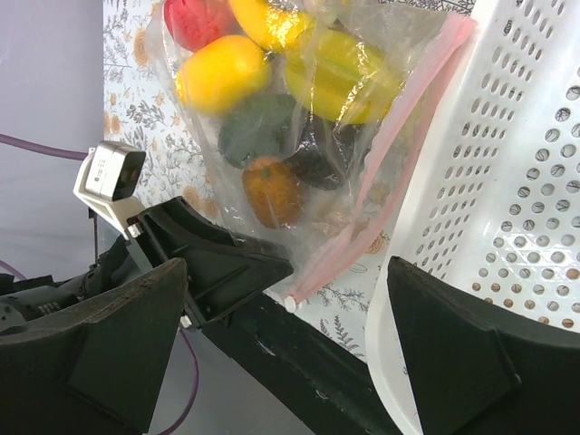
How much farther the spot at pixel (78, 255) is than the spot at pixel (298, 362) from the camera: 308 mm.
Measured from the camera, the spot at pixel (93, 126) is 618 mm away.
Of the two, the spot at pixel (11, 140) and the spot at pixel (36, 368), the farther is the spot at pixel (11, 140).
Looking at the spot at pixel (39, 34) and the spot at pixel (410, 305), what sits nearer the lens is the spot at pixel (410, 305).
